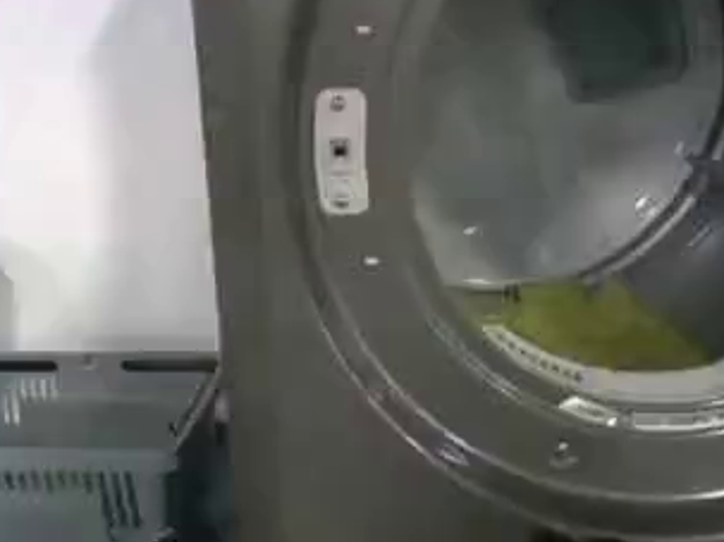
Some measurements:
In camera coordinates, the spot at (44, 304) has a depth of 2 inches.
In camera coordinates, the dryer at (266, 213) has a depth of 1 inch.
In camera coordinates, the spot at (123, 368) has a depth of 2 inches.
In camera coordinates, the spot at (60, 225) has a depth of 2 inches.
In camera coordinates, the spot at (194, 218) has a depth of 2 inches.
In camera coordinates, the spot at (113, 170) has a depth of 2 inches.
